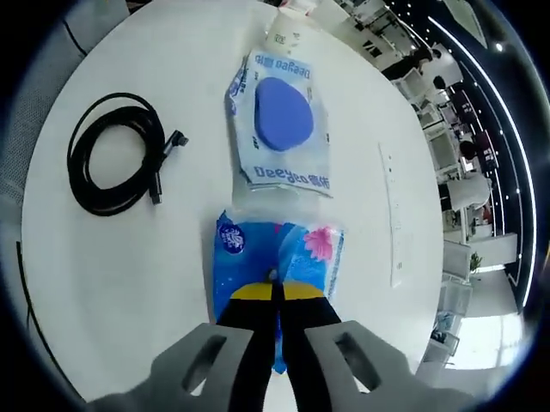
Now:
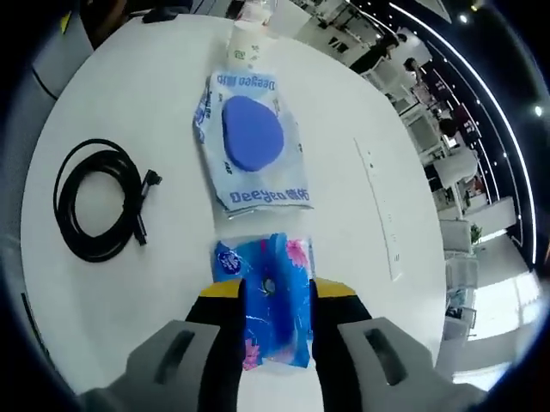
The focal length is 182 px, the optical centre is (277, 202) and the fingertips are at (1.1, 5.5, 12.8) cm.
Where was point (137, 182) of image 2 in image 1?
[161, 141]
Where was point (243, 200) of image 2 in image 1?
[267, 176]
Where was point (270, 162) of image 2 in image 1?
[297, 145]
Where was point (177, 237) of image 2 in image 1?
[193, 201]
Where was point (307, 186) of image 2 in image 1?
[329, 175]
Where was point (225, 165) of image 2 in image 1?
[253, 139]
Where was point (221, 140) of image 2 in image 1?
[252, 115]
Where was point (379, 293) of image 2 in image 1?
[376, 297]
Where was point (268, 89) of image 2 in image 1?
[303, 77]
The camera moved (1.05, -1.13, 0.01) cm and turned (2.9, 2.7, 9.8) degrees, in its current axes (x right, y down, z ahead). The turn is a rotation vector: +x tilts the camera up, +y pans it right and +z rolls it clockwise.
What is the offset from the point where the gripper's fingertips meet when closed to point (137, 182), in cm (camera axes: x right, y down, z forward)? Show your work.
Same point in image 1: (161, 141)
Lens distortion: too large to triangulate
Depth ≈ 12.8 cm
Right of the camera ≈ -12.6 cm
Down from the camera ≈ -1.8 cm
From the fingertips = (right, down, depth) − fingertips = (-12.6, -1.8, 12.8) − (1.1, 5.5, 12.8) = (-13.7, -7.3, 0.0) cm
Between the fingers? no
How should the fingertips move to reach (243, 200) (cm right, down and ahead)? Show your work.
Same point in image 1: (267, 176)
Lens distortion: small
Corrected for the turn = (267, 176) rotated by (-2.9, -2.7, -9.8) degrees = (255, 188)
Disparity in x = 255 − 243 = 12 px
Pixels from centre = 255 − 277 = -22 px
Depth = (focal length × move right − pixels from centre × move ahead) / disparity = (182 × 1.05 − (-22) × 0.01) / 12 = (191.1 − (-0.22)) / 12 = 191.32 / 12 = 15.9 cm
Right of the camera = (x − centre x) × depth / focal length = (243 − 277) × 15.9 / 182 = -3.0 cm
Down from the camera = (y − centre y) × depth / focal length = (200 − 202) × 15.9 / 182 = -0.2 cm
From the fingertips = (right, down, depth) − fingertips = (-3.0, -0.2, 15.9) − (1.1, 5.5, 12.8) = (-4.1, -5.7, 3.1) cm
Between the fingers? no
